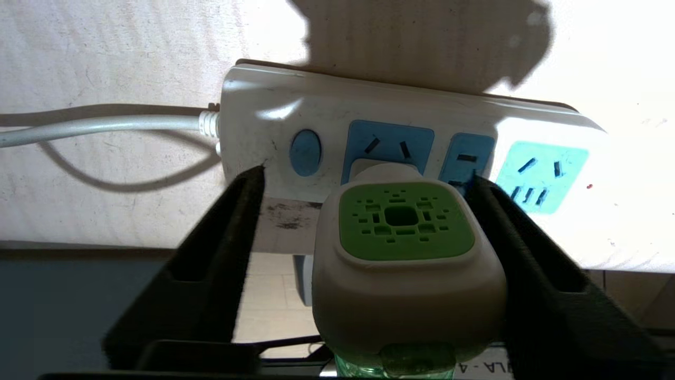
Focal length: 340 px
> For this image, determine the depth of the power strip located at (326, 121). No need to be exact. Reply in plain English.
Judging by eye, the power strip located at (326, 121) is 136 millimeters from the camera.
> Depth of the spot at pixel (212, 188) from the viewer? No need to be exact. Reply in plain English.
The photo places the spot at pixel (212, 188) at a depth of 189 millimeters.
> Depth reading at the spot at pixel (347, 205)? No need to be exact. Reply in plain English.
The camera's distance to the spot at pixel (347, 205) comes out to 94 millimeters.
> Would you say the spot at pixel (92, 135) or the spot at pixel (455, 342) is farther from the camera? Reply in plain English.
For the spot at pixel (92, 135) versus the spot at pixel (455, 342), the deeper object is the spot at pixel (92, 135).
> How much distance lies between the power strip located at (326, 121) and the spot at pixel (347, 205), point to point? No need to be exact. Reply in plain English.
The distance of the power strip located at (326, 121) from the spot at pixel (347, 205) is about 53 millimeters.
> Given the spot at pixel (457, 326) and the spot at pixel (78, 154), return the one farther from the camera. Reply in plain English.
Checking the spot at pixel (457, 326) against the spot at pixel (78, 154), the farther from the camera turns out to be the spot at pixel (78, 154).
> So how far away from us is the spot at pixel (406, 329) in this picture? No need to be exact. Reply in plain English.
The spot at pixel (406, 329) is at a depth of 75 millimeters.
